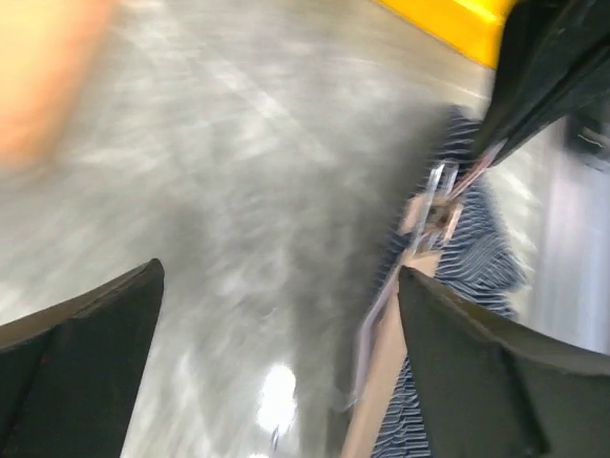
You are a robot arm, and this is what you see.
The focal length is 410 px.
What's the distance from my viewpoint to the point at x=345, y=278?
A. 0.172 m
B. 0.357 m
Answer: B. 0.357 m
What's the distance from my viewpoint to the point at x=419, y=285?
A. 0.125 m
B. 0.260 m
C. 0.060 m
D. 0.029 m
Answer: A. 0.125 m
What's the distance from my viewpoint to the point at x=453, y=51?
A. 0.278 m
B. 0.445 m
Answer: B. 0.445 m
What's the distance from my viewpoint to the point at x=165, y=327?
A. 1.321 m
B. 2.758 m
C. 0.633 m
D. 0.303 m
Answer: D. 0.303 m
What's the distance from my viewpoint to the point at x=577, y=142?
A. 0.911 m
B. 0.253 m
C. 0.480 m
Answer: C. 0.480 m
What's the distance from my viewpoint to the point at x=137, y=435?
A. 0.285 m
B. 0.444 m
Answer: A. 0.285 m
